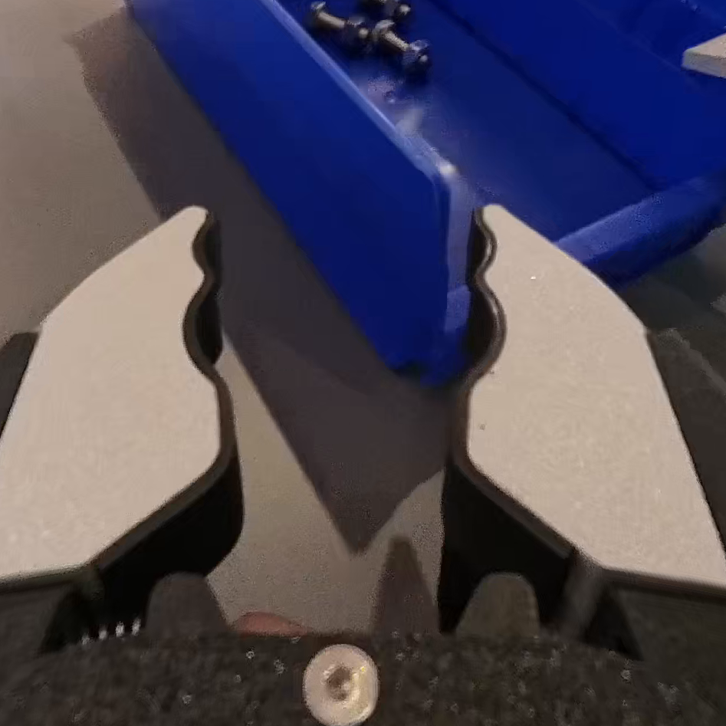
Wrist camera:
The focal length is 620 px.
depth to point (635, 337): 9 cm
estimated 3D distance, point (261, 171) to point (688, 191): 16 cm
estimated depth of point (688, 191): 22 cm
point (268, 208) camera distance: 25 cm
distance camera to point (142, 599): 7 cm
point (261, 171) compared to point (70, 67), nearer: point (261, 171)
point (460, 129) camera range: 30 cm
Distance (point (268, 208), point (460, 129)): 11 cm
